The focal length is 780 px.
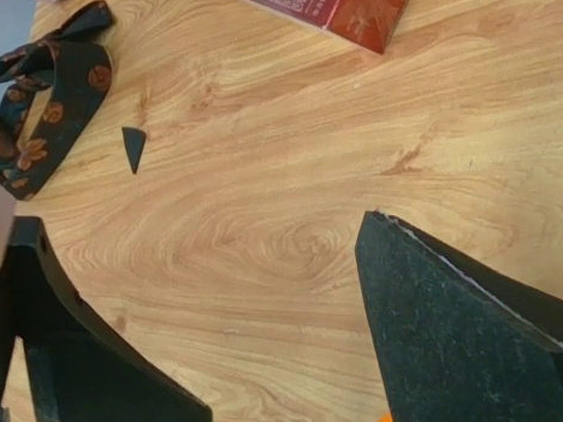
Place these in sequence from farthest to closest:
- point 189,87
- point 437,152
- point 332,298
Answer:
1. point 189,87
2. point 332,298
3. point 437,152

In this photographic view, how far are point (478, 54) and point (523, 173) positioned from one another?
6.3 centimetres

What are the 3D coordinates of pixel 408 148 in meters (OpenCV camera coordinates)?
(0.058, -0.030, 0.384)

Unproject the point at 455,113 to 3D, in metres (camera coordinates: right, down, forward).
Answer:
(0.076, -0.045, 0.367)

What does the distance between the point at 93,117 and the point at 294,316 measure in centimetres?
33.9

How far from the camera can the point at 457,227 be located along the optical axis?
1.155ft

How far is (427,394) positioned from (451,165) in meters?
0.251

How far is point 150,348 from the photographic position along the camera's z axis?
0.517 meters

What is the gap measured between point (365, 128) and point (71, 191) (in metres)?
0.352

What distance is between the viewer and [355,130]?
414mm

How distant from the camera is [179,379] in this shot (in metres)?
0.482

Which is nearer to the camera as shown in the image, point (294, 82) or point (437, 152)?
point (437, 152)

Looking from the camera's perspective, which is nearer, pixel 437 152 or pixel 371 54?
pixel 437 152

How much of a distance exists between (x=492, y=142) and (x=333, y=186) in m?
0.094

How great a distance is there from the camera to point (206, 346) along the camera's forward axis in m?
0.470

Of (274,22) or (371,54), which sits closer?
(371,54)

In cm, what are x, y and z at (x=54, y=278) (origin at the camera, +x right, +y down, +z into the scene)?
(-8.8, 2.6, 29.5)

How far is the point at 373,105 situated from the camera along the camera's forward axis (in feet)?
1.336

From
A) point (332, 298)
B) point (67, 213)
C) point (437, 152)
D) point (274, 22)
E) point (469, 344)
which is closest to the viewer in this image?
point (469, 344)

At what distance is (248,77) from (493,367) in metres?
0.419

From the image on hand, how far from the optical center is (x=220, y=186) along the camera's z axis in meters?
0.497

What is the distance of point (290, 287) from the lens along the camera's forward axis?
42.5cm

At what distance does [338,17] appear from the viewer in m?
0.387
